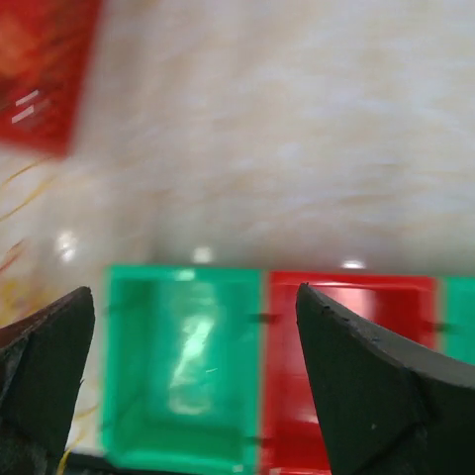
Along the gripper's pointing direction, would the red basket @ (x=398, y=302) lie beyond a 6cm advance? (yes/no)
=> Yes.
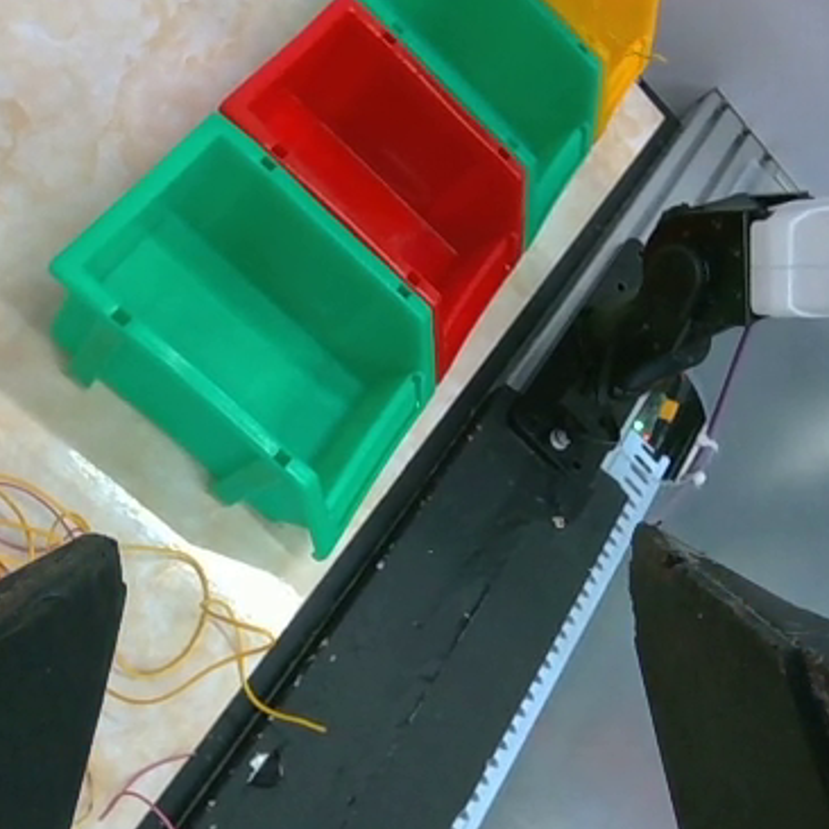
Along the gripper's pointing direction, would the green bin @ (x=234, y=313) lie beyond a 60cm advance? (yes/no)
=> No.
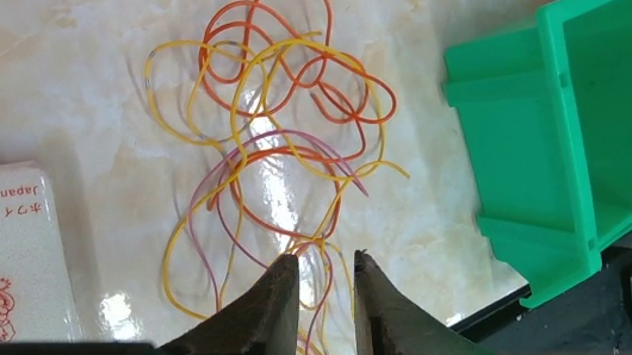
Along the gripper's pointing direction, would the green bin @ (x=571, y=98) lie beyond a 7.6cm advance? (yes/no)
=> Yes.
